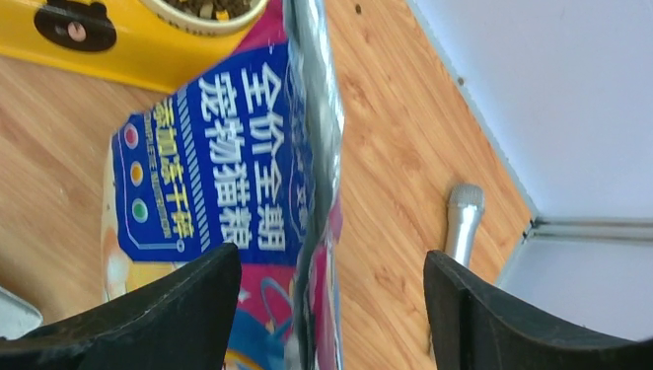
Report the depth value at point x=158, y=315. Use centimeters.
about 8.8 cm
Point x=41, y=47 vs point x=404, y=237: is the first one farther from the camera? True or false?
false
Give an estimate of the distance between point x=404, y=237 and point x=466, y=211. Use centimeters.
about 8.8 cm
